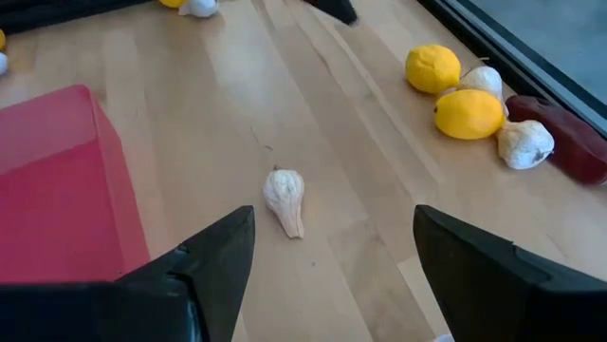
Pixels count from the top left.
Q1. Looking at the wrist camera feed, what's the up/down separation between the white garlic bulb at 481,79 and the gripper's pointing line in inches?
A1. up 1.3 inches

Q2. left/right distance from the fingertips to the yellow lemon at 432,66
I need it in inches.
A2. right 5.3 inches

Q3. At what distance from the camera does the yellow lemon at 432,66 appear in inches?
A3. about 13.7 inches

Q4. Which direction, left or right, aligns the end effector with the white garlic bulb at 481,79?
A4. right

Q5. Along the gripper's pointing direction, how far is the fingertip plane from the white garlic bulb at 481,79 in inches?
A5. about 9.9 inches

